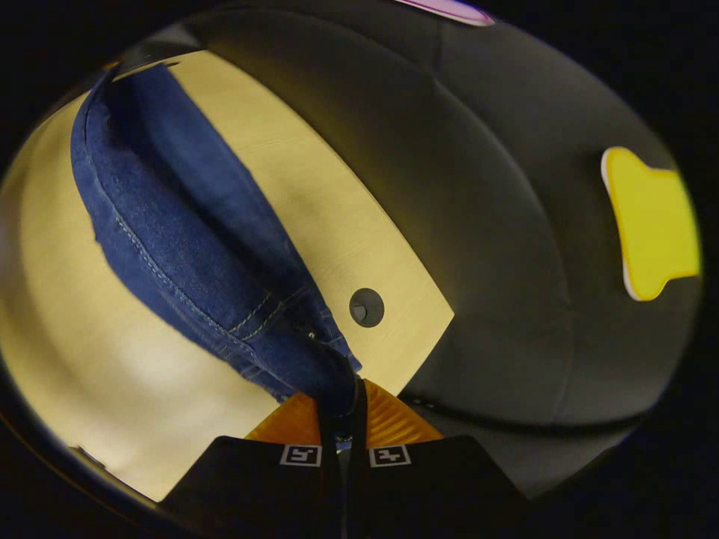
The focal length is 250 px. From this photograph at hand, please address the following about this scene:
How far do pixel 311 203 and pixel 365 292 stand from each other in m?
0.156

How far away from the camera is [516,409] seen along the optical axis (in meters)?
0.283

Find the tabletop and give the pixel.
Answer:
(79, 360)

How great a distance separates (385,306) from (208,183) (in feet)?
0.940

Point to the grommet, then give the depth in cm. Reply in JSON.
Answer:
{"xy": [368, 308], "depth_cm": 32.0}

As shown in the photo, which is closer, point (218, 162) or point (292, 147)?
point (218, 162)

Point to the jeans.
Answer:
(177, 217)

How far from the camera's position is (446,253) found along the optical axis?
34.4 centimetres

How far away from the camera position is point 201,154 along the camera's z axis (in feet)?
0.634

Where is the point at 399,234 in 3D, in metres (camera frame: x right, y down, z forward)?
(0.068, -0.066, 0.394)

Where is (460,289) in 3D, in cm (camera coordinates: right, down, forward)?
(16.6, 3.6, 36.8)

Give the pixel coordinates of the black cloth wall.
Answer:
(530, 262)

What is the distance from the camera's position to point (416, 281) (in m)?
0.390

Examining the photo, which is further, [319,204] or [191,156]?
[319,204]

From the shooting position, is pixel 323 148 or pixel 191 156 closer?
pixel 191 156

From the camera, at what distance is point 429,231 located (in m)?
0.342

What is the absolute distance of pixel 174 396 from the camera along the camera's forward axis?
0.508 ft

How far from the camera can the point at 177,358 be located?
6.67 inches

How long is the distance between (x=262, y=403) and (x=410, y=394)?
0.380 metres

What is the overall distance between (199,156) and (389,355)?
377 mm

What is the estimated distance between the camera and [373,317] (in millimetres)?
321
